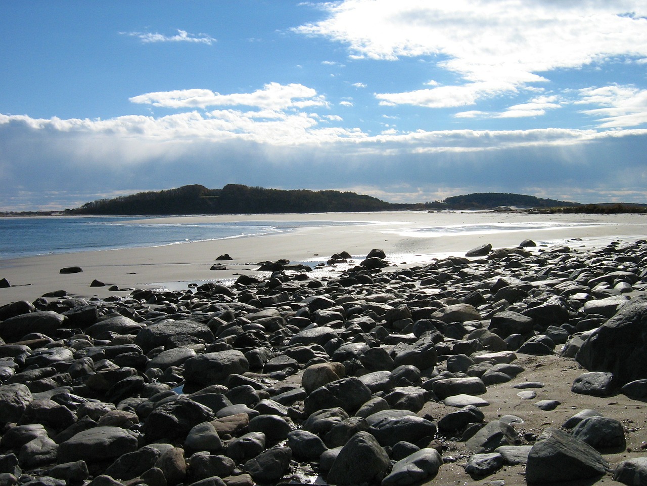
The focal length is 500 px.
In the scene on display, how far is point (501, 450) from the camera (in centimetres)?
287

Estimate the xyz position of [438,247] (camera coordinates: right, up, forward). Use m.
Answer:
(4.38, -0.16, 19.00)

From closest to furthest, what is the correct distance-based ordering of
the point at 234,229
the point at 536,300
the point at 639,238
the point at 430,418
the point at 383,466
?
the point at 383,466
the point at 430,418
the point at 536,300
the point at 639,238
the point at 234,229

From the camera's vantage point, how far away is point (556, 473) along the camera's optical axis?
2.47 meters

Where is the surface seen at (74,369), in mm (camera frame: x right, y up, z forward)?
(-2595, -1320, 5199)

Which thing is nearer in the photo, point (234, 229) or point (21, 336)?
point (21, 336)

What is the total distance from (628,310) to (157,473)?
3551mm

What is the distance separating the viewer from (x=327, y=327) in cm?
631

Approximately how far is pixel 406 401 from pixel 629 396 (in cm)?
150

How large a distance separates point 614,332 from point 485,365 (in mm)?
1109

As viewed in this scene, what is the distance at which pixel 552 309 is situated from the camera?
5.77m

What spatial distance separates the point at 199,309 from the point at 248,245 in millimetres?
13676

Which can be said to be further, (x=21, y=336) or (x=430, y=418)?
(x=21, y=336)

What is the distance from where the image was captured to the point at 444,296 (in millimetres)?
8531

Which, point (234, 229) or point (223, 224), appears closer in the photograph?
point (234, 229)

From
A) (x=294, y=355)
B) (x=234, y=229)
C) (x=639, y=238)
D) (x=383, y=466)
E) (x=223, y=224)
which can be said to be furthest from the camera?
(x=223, y=224)

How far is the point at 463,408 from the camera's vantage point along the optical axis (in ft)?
11.2

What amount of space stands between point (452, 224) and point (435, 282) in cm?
2637

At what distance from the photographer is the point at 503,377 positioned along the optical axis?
412 centimetres

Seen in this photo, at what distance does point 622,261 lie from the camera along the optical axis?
1094 centimetres

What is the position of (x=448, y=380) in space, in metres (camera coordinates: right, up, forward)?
(1.00, -1.11, 4.02)

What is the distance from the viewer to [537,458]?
2.52 metres

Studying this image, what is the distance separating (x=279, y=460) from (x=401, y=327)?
3.56m
